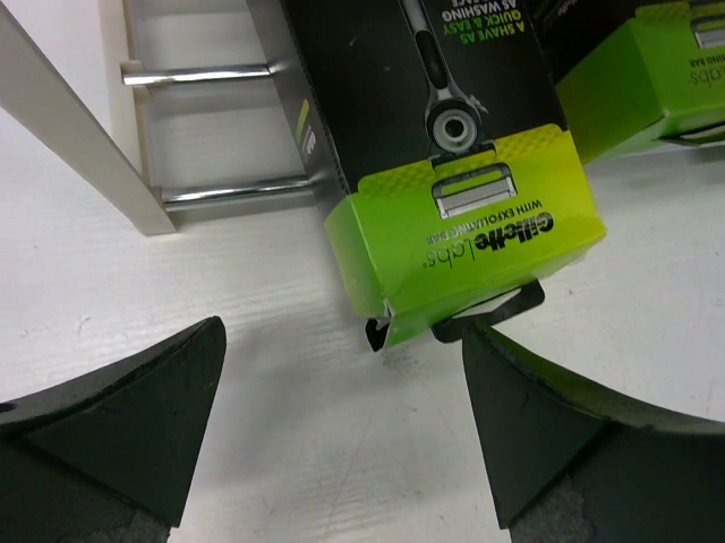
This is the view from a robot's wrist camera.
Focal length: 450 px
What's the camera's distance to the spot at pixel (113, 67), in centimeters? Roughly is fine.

19 cm

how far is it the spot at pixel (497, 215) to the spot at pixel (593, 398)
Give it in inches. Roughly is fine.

4 in

